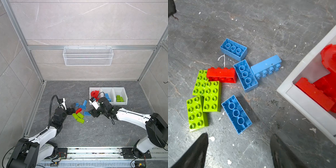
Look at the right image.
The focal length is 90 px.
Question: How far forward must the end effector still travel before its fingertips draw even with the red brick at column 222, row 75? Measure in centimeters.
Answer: approx. 12.9 centimeters

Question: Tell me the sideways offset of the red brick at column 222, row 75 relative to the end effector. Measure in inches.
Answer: left 1.4 inches

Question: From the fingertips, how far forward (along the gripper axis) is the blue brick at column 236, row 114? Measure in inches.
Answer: approx. 3.1 inches

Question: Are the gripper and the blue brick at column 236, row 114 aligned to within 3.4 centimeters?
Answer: nope

